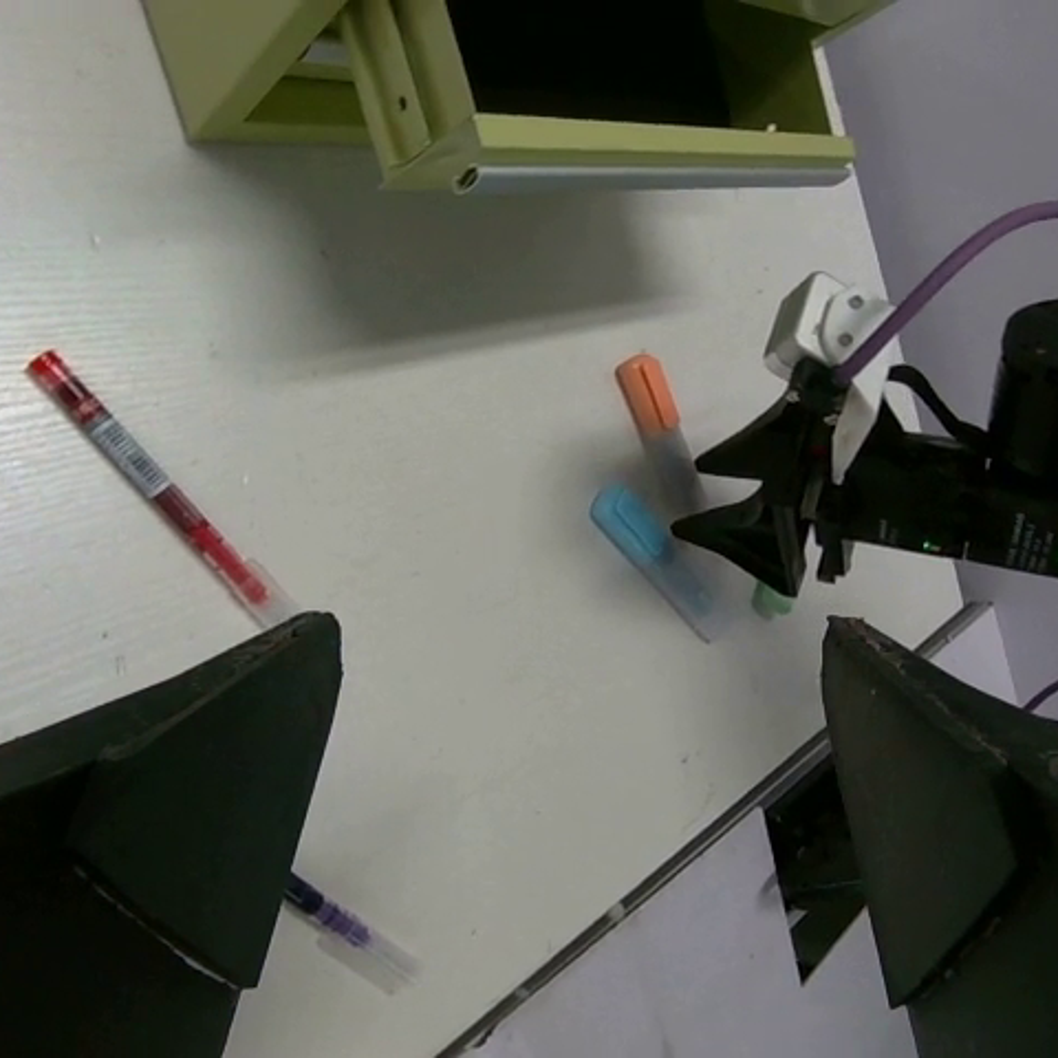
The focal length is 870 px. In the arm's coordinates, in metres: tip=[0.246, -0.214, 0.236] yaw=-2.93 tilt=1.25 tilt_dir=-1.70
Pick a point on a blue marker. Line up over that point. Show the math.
Blue marker: at (620, 516)
Spot straight below the gripper: (142, 680)
Offset right in the image ≈ 0.219 m
Offset up in the image ≈ 0.096 m
Image right, in the arm's axes = (cos(yaw), sin(yaw)) = (cos(-2.93), sin(-2.93)) = (-0.978, -0.210)
Image up, in the arm's axes = (-sin(yaw), cos(yaw)) = (0.210, -0.978)
Move = offset right × image right + offset up × image up = 0.219 × (-0.978, -0.210) + 0.096 × (0.210, -0.978) = (-0.194, -0.140) m
New position = tip + move = (0.246, -0.214) + (-0.194, -0.140) = (0.052, -0.354) m
Length of the move = √((-0.194)² + (-0.140)²) = 0.239 m
Lined up before moving (within 0.02 m)? 0.239 ≥ 0.02, so no
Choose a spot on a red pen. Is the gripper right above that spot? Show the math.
Red pen: at (243, 578)
Spot straight below the gripper: (142, 680)
Offset right in the image ≈ 0.029 m
Offset up in the image ≈ 0.040 m
Image right, in the arm's axes = (cos(yaw), sin(yaw)) = (cos(-2.93), sin(-2.93)) = (-0.978, -0.210)
Image up, in the arm's axes = (-sin(yaw), cos(yaw)) = (0.210, -0.978)
Move = offset right × image right + offset up × image up = 0.029 × (-0.978, -0.210) + 0.040 × (0.210, -0.978) = (-0.020, -0.045) m
New position = tip + move = (0.246, -0.214) + (-0.020, -0.045) = (0.226, -0.259) m
Length of the move = √((-0.020)² + (-0.045)²) = 0.049 m
Lined up (within 0.02 m)? 0.049 ≥ 0.02, so no
